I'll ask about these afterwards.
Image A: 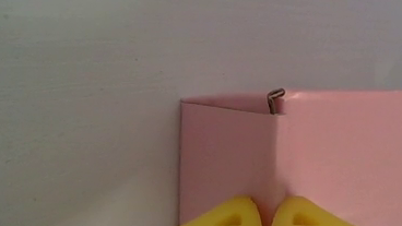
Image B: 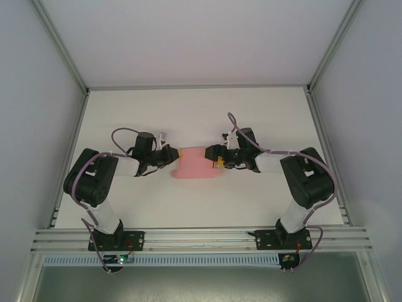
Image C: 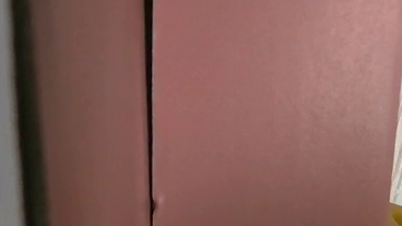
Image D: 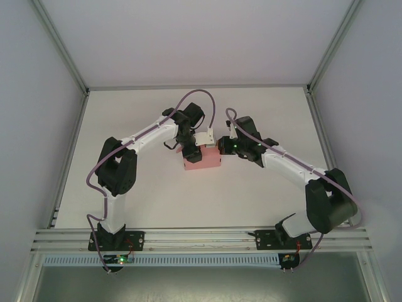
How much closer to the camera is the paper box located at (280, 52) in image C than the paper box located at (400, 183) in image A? 6.2 centimetres
